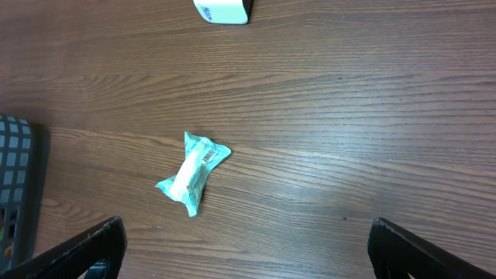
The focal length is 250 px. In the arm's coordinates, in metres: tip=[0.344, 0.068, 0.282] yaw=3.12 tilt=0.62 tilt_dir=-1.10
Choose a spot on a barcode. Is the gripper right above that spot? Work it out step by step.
Barcode: pixel (211, 153)
Spot straight below the gripper: (310, 183)
Error right in the image ≈ -0.149 m
Error up in the image ≈ 0.043 m
Image right, in the arm's axes = (cos(yaw), sin(yaw)) = (cos(3.12), sin(3.12)) = (-1.000, 0.022)
Image up, in the arm's axes = (-sin(yaw), cos(yaw)) = (-0.022, -1.000)
Move = error right * image right + error up * image up = -0.149 * (-1.000, 0.022) + 0.043 * (-0.022, -1.000) = (0.148, -0.046) m
Goal = tip + move = (0.344, 0.068) + (0.148, -0.046) = (0.492, 0.022) m
Distance to move = sqrt(0.148^2 + (-0.046)^2) = 0.155 m
Lined up (within 0.02 m)? 0.155 >= 0.02, so no
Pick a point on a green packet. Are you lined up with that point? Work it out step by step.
Green packet: pixel (181, 187)
Spot straight below the gripper: (310, 183)
Error right in the image ≈ -0.188 m
Error up in the image ≈ -0.009 m
Image right, in the arm's axes = (cos(yaw), sin(yaw)) = (cos(3.12), sin(3.12)) = (-1.000, 0.022)
Image up, in the arm's axes = (-sin(yaw), cos(yaw)) = (-0.022, -1.000)
Move = error right * image right + error up * image up = -0.188 * (-1.000, 0.022) + (-0.009) * (-0.022, -1.000) = (0.188, 0.005) m
Goal = tip + move = (0.344, 0.068) + (0.188, 0.005) = (0.532, 0.073) m
Distance to move = sqrt(0.188^2 + 0.005^2) = 0.188 m
Lined up (within 0.02 m)? 0.188 >= 0.02, so no
